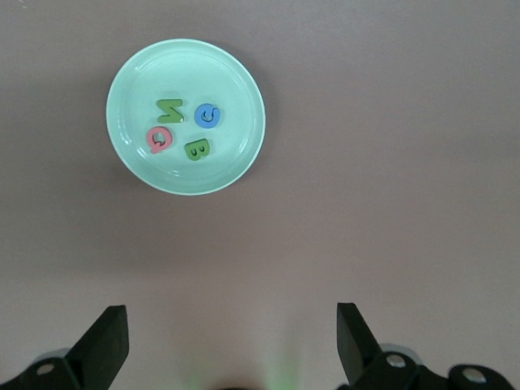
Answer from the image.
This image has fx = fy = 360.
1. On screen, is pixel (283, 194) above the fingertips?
Yes.
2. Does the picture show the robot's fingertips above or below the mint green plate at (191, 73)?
Below.
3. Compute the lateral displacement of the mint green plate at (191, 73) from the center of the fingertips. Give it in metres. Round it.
Left: 0.07 metres.
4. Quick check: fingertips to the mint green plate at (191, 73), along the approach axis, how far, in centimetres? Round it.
Roughly 30 centimetres.
